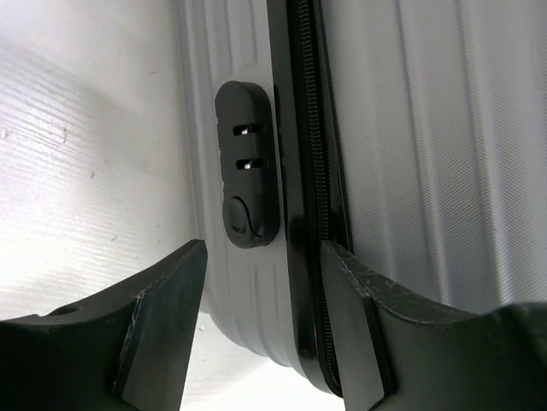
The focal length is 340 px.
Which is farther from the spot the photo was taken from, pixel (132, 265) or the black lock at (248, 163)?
pixel (132, 265)
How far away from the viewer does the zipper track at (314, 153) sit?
approx. 13.9 centimetres
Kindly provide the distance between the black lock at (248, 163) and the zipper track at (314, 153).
approx. 3.0 centimetres
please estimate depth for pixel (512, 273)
approx. 10.8 centimetres
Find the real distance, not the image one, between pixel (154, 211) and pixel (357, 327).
approx. 16.6 centimetres
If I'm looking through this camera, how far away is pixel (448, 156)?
approx. 11.6 centimetres
